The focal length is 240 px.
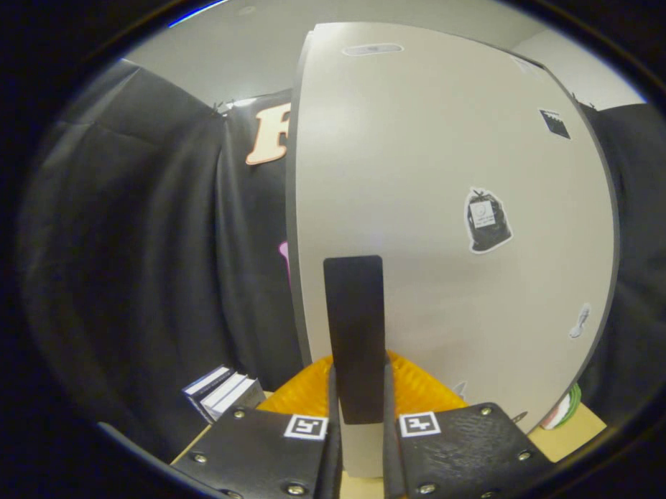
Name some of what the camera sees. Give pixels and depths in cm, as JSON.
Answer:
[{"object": "shoe cabinet door", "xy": [445, 210], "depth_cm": 15.3}]

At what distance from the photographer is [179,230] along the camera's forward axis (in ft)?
2.332

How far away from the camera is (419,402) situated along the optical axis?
74 mm

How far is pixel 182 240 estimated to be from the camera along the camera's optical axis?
722 millimetres

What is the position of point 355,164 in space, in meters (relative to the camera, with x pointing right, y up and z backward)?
(0.015, 0.072, -0.161)

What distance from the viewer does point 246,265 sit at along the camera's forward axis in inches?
32.20

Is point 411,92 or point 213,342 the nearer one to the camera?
point 411,92

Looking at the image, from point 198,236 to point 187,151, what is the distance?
396 millimetres

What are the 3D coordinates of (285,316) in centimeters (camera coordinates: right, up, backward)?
(-17.2, -26.4, -78.5)

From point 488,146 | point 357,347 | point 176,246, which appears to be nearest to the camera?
point 357,347

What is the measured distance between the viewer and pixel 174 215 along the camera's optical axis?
2.258ft

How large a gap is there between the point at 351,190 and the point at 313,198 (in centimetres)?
2.8

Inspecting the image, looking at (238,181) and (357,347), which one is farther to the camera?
(238,181)

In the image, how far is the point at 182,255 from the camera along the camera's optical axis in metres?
0.714

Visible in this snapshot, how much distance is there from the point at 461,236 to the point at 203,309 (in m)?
0.878

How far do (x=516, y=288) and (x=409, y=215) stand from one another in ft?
0.377

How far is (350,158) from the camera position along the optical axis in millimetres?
162

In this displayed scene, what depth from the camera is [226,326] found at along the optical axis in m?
0.829
